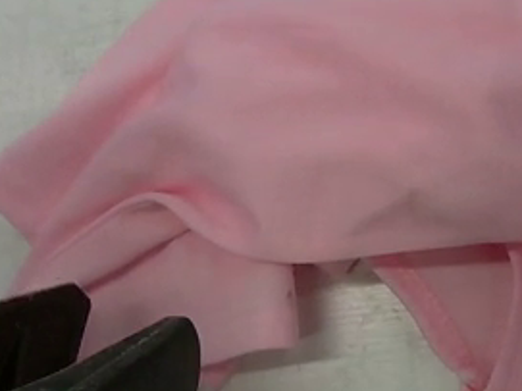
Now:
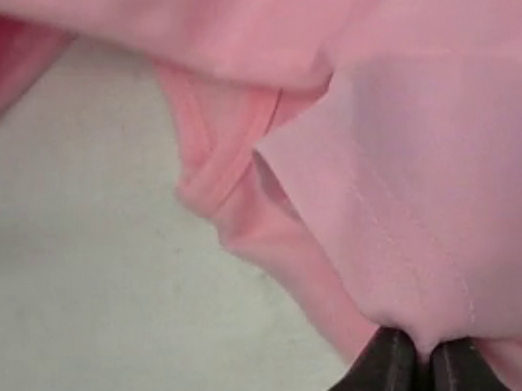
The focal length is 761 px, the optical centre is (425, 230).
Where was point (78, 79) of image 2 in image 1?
hidden
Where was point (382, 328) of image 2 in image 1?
on the gripper
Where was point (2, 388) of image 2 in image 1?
out of view
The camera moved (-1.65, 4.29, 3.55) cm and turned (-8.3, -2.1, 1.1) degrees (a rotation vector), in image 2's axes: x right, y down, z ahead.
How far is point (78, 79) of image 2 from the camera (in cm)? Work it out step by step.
In image 1: hidden, so can't triangulate
Estimated depth ≈ 29.9 cm
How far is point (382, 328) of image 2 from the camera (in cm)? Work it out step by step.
In image 1: it moves with the camera, so can't triangulate
Estimated depth ≈ 13.8 cm
